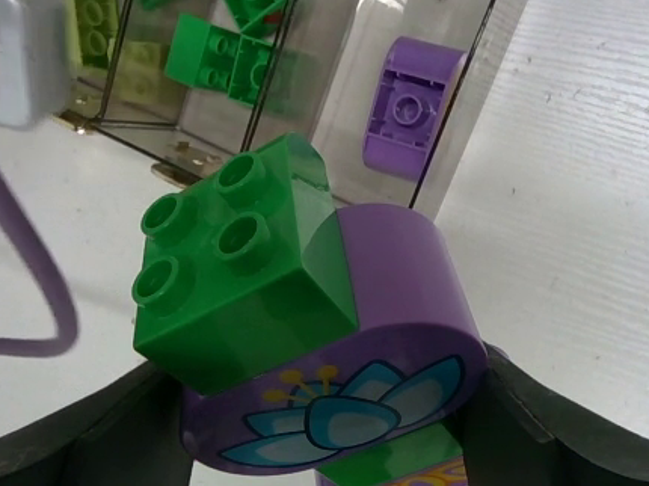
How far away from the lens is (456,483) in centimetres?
15.0

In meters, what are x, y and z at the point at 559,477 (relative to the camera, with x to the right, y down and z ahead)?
(0.029, 0.029, 0.072)

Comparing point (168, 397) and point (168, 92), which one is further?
point (168, 92)

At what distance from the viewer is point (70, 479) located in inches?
3.08

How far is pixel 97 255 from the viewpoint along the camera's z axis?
0.383 meters

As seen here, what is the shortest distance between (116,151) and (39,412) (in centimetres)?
20.0

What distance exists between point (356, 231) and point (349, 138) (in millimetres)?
189

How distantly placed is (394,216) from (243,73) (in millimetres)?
202

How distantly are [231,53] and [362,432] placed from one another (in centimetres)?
23.2

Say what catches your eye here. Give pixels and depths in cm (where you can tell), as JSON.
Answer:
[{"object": "purple brick", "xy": [402, 103]}, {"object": "green brick", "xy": [236, 269], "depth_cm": 9.4}]

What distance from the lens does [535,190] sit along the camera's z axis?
0.895ft

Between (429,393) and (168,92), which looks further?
(168,92)

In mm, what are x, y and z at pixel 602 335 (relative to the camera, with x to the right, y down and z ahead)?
(129, 43, 268)

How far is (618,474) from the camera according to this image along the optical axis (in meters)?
0.060

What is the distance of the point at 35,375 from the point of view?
421mm

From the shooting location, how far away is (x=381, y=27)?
29.2 centimetres

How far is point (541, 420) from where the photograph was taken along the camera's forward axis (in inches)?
3.44
